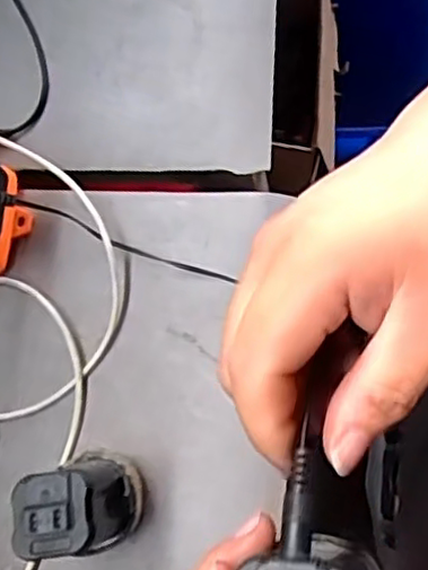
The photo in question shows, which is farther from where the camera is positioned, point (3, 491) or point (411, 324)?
point (3, 491)

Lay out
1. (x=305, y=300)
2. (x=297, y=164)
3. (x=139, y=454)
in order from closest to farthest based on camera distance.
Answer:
(x=305, y=300)
(x=139, y=454)
(x=297, y=164)

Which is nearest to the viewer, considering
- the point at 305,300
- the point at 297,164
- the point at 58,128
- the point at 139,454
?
the point at 305,300

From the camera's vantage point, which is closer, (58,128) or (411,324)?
(411,324)

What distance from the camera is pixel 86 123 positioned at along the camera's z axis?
48.6 cm

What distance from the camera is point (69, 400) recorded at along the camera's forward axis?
449 mm

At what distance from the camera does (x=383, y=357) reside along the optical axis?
0.715 ft

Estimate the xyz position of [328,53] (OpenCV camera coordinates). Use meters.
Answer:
(0.177, -0.360, 1.065)

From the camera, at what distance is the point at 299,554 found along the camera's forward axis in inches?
8.34

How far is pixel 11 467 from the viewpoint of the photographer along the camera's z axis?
0.45 metres

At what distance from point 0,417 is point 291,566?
28.6 centimetres

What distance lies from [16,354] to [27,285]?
4.3cm

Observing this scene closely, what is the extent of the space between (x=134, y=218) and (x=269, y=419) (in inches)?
10.58

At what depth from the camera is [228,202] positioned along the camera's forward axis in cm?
46.0

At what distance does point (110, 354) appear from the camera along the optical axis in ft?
1.48

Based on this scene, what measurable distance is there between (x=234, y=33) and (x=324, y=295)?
0.32 metres

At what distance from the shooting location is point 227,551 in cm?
24.9

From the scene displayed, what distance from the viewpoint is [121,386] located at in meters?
0.45

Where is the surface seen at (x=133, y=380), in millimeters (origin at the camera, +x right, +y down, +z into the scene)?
(-46, 56, 446)

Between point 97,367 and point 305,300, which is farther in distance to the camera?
point 97,367

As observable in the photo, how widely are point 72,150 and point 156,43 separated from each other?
9.4cm

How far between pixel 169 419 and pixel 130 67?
0.779ft

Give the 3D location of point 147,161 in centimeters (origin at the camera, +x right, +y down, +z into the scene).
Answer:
(-4.2, -8.2, 47.4)
